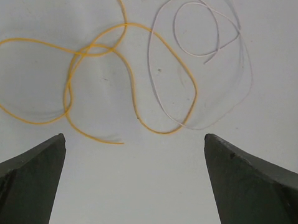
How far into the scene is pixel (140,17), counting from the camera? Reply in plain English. The camera is separated from pixel (140,17) by 11.8 inches.
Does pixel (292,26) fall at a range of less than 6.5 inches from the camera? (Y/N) N
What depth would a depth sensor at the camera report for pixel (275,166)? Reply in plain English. From the viewpoint of this photo, pixel (275,166) is 3.8 inches away.
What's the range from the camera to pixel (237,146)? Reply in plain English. Pixel (237,146) has a depth from the camera of 14.3 inches.
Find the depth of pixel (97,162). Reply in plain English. The camera depth at pixel (97,162) is 11.8 inches.
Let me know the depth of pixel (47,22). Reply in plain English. The camera's distance to pixel (47,22) comes out to 10.5 inches.
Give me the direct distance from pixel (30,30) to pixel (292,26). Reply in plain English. The actual distance between pixel (30,30) and pixel (292,26) is close to 14.4 inches.
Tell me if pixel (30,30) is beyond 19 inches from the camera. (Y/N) N
